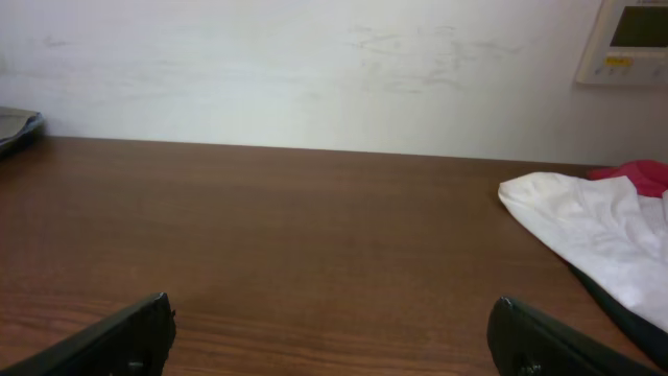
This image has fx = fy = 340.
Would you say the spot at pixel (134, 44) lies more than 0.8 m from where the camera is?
No.
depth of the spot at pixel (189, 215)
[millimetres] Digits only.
437
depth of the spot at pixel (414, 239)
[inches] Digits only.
15.9
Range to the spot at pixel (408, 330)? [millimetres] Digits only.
292
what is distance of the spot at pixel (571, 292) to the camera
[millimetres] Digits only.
333
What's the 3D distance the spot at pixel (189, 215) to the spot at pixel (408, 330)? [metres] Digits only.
0.302
